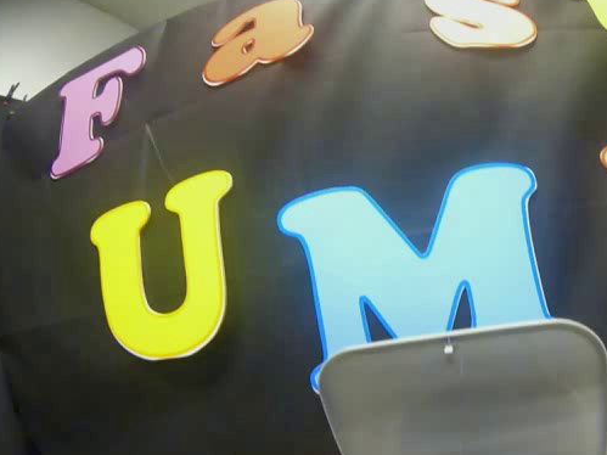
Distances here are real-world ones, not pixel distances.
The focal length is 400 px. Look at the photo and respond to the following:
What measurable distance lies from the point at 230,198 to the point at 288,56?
287mm

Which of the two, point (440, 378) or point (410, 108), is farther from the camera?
point (410, 108)

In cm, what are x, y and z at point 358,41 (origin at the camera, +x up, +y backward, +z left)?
(34.8, -57.4, -5.3)

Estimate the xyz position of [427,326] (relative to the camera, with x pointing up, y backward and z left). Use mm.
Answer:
(-132, -426, -144)

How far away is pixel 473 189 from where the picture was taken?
17.73 inches

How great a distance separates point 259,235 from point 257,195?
0.065 m

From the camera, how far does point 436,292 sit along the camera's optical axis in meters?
0.433

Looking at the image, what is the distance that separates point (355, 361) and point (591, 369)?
131 mm

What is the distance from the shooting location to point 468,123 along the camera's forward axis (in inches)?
18.82

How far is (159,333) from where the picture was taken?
552 mm

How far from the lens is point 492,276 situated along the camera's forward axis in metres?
0.416

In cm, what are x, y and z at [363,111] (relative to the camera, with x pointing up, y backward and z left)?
(18.8, -53.1, -7.0)

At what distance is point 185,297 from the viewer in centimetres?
54.9

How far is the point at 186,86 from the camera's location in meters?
0.672

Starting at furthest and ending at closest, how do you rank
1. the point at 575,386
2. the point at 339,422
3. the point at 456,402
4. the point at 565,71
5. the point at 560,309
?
the point at 565,71 → the point at 560,309 → the point at 339,422 → the point at 456,402 → the point at 575,386

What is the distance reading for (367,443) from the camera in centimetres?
20.5

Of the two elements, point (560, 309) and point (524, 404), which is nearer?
point (524, 404)

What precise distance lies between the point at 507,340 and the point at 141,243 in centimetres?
57.9

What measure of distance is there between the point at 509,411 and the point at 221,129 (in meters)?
0.584

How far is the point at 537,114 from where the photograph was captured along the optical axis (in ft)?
1.485

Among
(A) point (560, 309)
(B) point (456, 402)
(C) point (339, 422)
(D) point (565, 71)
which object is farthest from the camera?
(D) point (565, 71)

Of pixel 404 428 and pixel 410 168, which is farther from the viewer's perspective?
pixel 410 168

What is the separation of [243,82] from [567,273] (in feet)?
1.965
